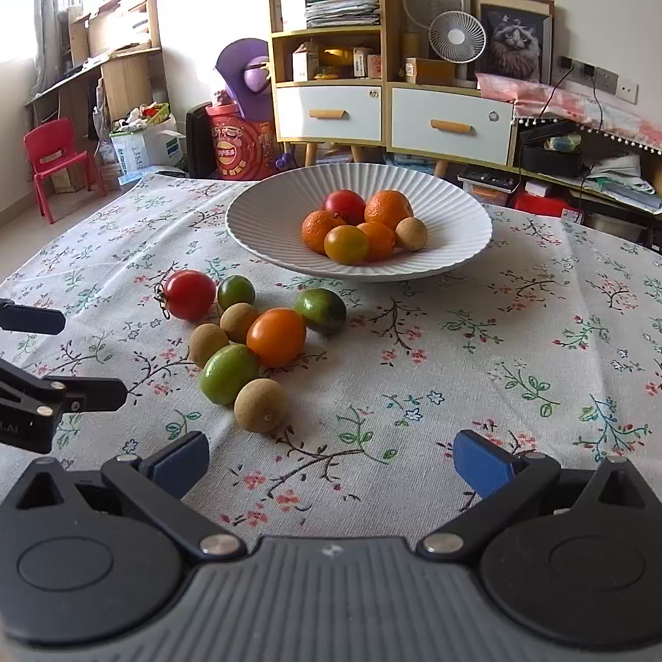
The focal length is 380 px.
Input: I'd like to know the width of the small tan round fruit at (261, 403).
Output: 2.8cm
Input: What would you say the width of the yellow-orange tomato at (275, 336) is?
Output: 3.3cm
Input: Which of the small tan round fruit at (261, 403) and the orange tomato at (380, 235) is the camera farther from?
Output: the orange tomato
